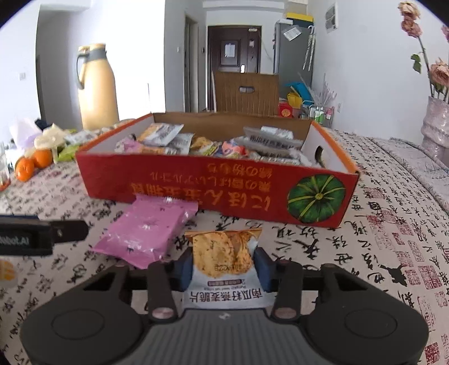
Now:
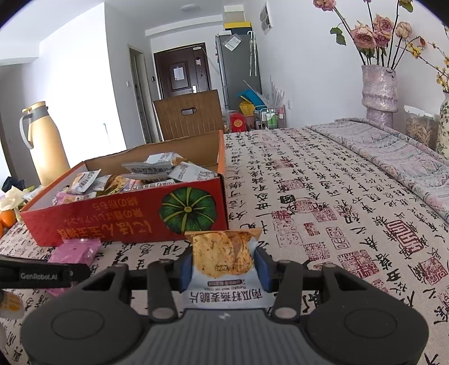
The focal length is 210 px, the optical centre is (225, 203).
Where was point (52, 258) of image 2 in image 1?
[127, 215]
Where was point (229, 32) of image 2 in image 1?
[290, 22]
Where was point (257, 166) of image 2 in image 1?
hidden
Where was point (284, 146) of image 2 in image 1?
[355, 151]
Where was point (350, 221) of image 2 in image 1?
[421, 239]
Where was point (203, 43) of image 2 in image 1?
[260, 27]
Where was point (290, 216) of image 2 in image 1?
[381, 223]
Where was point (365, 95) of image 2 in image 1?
[426, 124]
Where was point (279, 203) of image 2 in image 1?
[369, 208]
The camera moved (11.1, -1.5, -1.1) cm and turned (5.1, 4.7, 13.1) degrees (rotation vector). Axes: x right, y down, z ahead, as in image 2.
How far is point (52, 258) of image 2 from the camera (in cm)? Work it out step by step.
In image 1: (127, 215)
Lens distortion: too large to triangulate
Depth by eye ≈ 18.4 cm
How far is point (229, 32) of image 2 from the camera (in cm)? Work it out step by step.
In image 1: (290, 22)
Lens distortion: too large to triangulate
Depth by eye ≈ 227.0 cm
